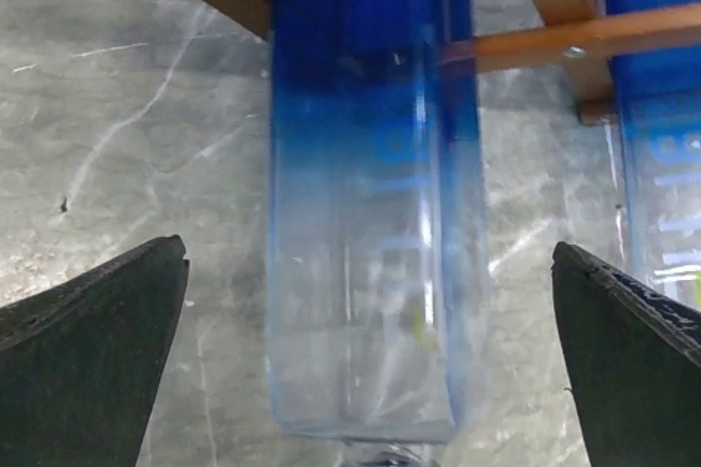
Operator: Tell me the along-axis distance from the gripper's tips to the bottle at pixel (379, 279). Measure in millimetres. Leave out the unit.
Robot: 16
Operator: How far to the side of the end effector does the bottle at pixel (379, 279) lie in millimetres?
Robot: 2 right
